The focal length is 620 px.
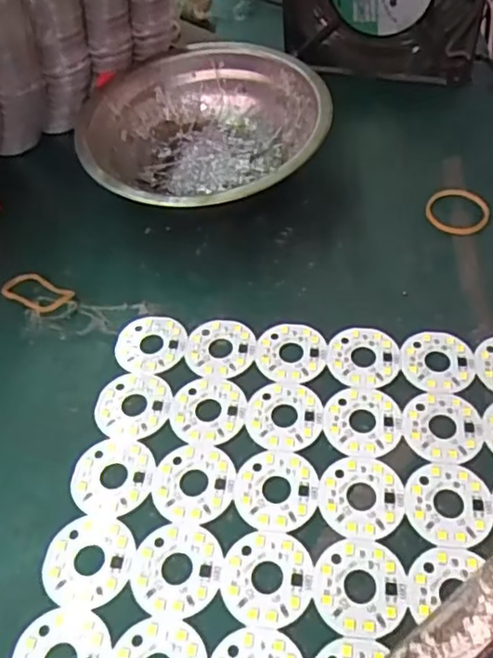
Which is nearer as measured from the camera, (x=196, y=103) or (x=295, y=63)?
(x=295, y=63)

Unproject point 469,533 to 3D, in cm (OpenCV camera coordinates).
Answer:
(7.7, 7.0, 21.5)

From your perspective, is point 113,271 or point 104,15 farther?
point 104,15

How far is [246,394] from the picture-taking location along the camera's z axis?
0.257 metres

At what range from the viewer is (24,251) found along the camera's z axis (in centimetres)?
32.2

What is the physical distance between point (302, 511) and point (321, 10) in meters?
0.321

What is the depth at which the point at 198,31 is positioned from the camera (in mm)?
427

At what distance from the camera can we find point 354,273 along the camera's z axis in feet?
0.972

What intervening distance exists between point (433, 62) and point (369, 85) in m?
0.041

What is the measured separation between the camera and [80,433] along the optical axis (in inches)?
9.95

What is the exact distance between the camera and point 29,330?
28.9 cm

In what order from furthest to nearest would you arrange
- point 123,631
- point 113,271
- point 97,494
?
point 113,271 → point 97,494 → point 123,631

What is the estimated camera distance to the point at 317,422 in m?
0.247

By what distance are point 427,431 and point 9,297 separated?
0.647ft

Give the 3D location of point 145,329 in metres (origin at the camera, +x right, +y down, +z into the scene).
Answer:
(-0.045, 0.000, 0.282)

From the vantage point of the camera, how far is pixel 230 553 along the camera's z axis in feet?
0.717

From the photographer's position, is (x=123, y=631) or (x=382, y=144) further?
(x=382, y=144)

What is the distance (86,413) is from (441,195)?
20.7 cm

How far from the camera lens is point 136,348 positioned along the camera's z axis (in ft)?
0.907

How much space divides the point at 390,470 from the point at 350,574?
1.61 inches

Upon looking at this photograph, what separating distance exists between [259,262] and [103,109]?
0.405 ft

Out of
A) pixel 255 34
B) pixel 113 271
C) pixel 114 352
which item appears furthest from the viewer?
pixel 255 34

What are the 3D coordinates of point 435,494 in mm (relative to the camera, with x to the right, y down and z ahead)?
(68, 59, 225)
